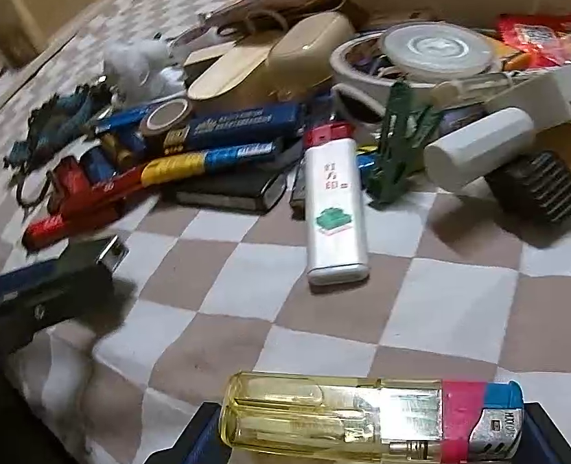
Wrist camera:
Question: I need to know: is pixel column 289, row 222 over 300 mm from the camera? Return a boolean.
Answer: False

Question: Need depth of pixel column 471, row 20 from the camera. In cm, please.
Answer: Roughly 25.5 cm

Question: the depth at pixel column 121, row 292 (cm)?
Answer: Roughly 20.1 cm

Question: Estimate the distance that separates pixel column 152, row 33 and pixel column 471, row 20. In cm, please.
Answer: Roughly 43.0 cm

